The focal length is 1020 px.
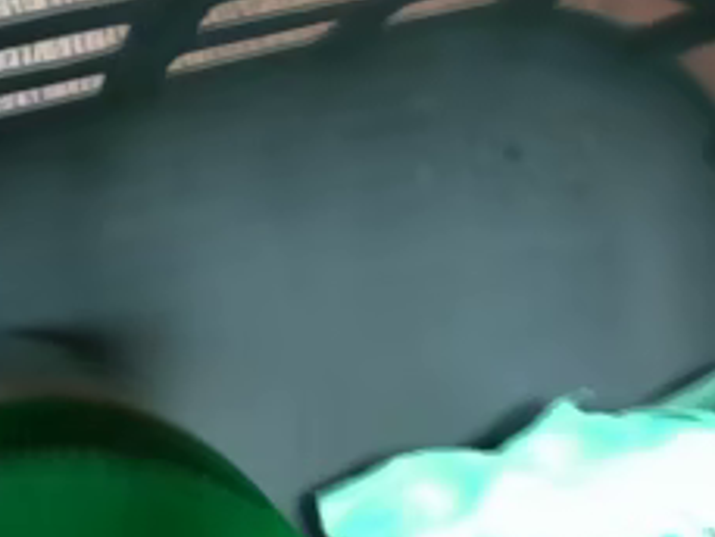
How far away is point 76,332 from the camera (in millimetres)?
164

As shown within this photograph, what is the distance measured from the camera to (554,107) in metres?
0.192

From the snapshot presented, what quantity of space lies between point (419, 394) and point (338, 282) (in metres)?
0.025

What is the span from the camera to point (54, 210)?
0.530 ft

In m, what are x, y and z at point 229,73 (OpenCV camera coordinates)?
(-0.022, -0.033, 0.169)

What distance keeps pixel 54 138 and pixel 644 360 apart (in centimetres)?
11.5

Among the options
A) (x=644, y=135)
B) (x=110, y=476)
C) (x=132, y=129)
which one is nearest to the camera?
(x=110, y=476)

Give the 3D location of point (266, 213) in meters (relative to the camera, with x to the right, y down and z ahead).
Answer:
(-0.016, -0.009, 0.175)

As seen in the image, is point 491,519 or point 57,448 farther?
point 491,519

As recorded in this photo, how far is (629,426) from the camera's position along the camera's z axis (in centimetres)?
19.4

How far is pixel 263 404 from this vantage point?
0.581 feet

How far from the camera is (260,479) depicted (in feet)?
0.583

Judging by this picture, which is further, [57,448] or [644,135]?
[644,135]

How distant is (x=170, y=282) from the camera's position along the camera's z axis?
17.0cm

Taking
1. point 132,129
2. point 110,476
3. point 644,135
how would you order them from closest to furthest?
1. point 110,476
2. point 132,129
3. point 644,135

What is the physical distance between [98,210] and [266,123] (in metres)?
0.032

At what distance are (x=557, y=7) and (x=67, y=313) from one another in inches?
3.89

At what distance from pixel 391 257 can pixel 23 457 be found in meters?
0.109

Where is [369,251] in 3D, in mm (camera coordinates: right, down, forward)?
(1, -3, 183)

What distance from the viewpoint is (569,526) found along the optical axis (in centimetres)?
18.8

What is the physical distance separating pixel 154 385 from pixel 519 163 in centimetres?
7.6

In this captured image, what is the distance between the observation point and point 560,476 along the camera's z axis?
0.619ft

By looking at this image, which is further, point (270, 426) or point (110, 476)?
point (270, 426)
